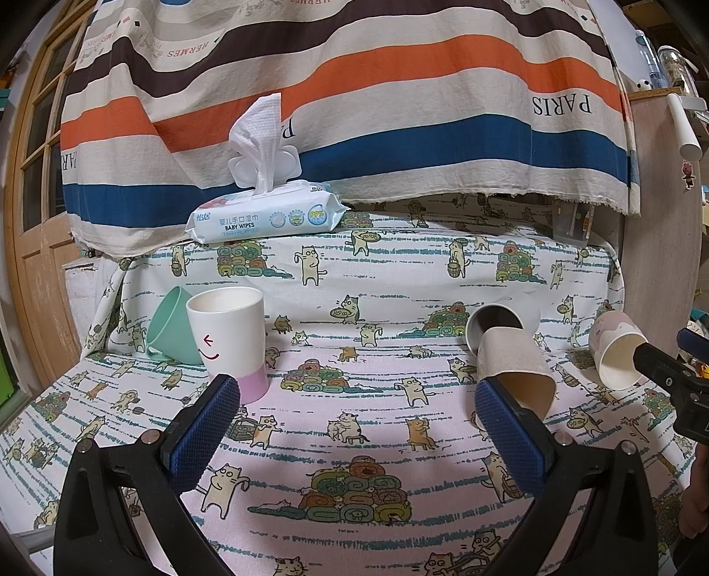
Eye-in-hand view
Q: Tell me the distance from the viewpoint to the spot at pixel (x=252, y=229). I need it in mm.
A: approx. 336 millimeters
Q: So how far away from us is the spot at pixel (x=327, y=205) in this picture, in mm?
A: approx. 341 millimeters
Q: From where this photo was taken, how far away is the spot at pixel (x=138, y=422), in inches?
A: approx. 7.8 inches
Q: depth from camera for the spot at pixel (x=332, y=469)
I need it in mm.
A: approx. 181 millimeters
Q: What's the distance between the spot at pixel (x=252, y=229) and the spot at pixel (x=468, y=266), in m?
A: approx. 0.292 meters
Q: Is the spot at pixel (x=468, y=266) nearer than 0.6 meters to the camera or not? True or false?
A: true
